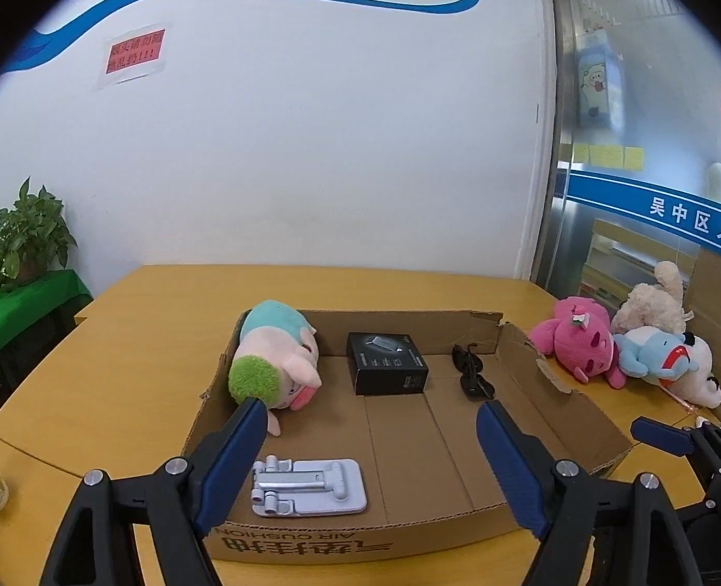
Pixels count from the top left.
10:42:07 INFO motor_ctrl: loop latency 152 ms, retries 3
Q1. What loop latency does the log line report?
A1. The log line reports a loop latency of 152 ms.

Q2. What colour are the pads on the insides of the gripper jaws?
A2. Dark blue

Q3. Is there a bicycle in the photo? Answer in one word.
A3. No

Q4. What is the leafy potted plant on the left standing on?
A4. A green cloth-covered surface

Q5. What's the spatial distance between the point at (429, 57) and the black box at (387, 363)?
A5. 90.9 cm

